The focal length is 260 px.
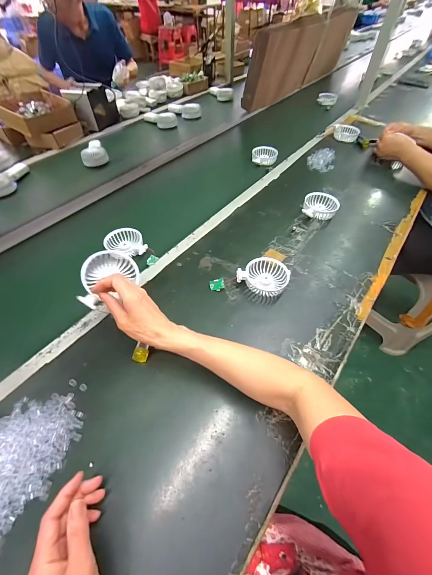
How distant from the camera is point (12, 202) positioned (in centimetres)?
86.1

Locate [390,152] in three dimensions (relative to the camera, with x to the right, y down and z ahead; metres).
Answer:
(0.576, -0.446, 0.851)

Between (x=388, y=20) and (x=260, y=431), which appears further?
(x=388, y=20)

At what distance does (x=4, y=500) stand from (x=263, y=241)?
618 mm

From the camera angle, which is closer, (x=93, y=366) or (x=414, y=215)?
(x=93, y=366)

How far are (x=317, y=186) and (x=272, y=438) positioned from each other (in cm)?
72.2

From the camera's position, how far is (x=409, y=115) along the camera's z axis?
1.486 metres

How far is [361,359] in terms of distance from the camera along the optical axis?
116.7 cm

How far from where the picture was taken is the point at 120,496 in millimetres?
333

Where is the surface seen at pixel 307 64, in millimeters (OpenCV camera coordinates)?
(464, -1125, 1300)

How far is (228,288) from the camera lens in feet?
1.793

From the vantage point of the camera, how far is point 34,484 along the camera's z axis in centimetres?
33.1

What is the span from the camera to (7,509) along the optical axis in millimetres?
315

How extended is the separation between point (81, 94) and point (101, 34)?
689 mm

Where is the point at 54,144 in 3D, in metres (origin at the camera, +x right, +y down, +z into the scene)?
(-0.628, -0.559, 1.004)

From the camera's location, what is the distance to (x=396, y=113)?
1.398m

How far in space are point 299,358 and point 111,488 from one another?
337 millimetres

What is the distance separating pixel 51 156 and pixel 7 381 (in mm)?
876

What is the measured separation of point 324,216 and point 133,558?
740 millimetres

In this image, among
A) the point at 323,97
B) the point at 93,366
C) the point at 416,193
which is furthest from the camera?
the point at 323,97

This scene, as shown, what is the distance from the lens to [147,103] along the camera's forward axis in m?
1.258

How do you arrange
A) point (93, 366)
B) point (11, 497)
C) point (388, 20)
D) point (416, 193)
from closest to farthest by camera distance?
point (11, 497) → point (93, 366) → point (416, 193) → point (388, 20)

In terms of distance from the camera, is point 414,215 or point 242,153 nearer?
point 414,215
